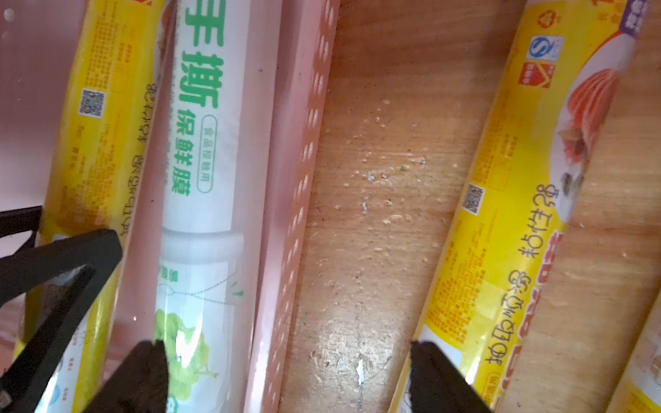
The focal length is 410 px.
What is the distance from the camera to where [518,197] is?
6.49 inches

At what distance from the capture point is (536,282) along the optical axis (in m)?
0.172

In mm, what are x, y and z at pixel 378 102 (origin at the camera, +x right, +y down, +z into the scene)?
(24, -50, 203)

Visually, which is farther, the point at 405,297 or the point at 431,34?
the point at 405,297

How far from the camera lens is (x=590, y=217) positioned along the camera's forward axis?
19.8cm

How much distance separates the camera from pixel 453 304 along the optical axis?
181 mm

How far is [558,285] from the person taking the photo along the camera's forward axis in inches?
8.12

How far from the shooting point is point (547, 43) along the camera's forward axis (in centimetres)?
15.5

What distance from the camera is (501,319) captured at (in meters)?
0.173

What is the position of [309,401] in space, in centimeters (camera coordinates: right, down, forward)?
(-1.3, 9.6, 23.9)

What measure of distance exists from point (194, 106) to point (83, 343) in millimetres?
114

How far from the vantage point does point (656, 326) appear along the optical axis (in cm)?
18.2

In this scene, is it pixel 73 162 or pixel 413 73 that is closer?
pixel 73 162

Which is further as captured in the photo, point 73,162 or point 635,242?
point 635,242

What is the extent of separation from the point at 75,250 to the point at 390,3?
17.5cm

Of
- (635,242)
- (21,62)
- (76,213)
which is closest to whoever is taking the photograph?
(76,213)

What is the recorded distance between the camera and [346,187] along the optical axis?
0.214m

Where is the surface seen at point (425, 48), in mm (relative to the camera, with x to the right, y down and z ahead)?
(46, -73, 194)

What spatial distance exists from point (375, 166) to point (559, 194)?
0.080 m

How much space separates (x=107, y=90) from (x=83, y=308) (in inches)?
3.39

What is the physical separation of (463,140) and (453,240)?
47 mm

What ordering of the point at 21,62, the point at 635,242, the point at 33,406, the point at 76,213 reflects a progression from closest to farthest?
the point at 33,406, the point at 76,213, the point at 635,242, the point at 21,62

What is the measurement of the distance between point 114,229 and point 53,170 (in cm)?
3.7
